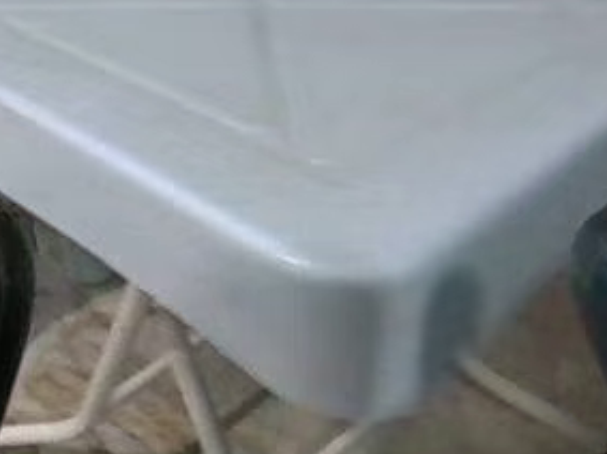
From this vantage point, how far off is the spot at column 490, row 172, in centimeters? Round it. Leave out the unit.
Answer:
24
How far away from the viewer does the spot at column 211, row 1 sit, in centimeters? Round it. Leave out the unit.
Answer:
34
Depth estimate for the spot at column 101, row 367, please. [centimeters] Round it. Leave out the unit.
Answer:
83
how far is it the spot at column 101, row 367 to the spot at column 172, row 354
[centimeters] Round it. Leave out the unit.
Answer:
9
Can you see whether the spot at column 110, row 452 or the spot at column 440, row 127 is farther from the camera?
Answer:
spot at column 110, row 452
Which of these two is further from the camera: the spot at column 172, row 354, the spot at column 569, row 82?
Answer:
spot at column 172, row 354
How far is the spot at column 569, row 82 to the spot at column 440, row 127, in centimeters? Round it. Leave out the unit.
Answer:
5
